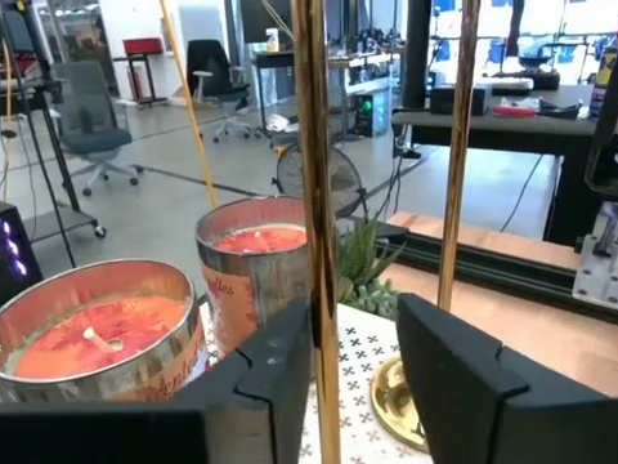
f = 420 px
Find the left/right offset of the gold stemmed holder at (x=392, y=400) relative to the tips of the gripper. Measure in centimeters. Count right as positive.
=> +3.1
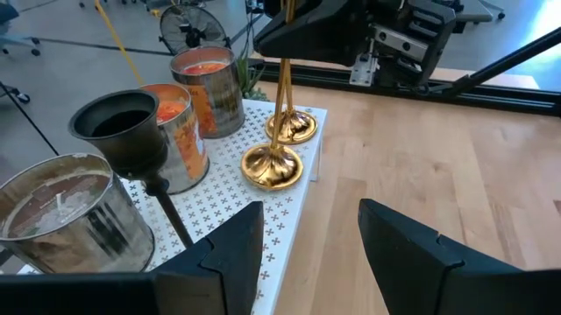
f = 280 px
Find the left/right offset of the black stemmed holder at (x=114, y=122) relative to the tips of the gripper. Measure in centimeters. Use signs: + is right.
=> -7.7
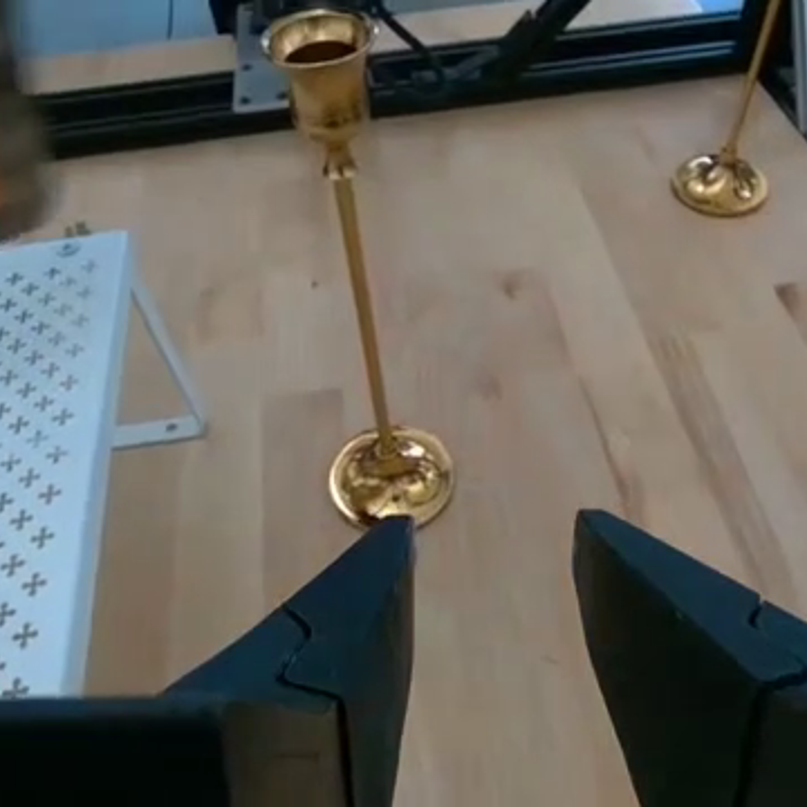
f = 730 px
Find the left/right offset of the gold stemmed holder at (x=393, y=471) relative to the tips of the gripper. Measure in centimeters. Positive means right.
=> -2.5
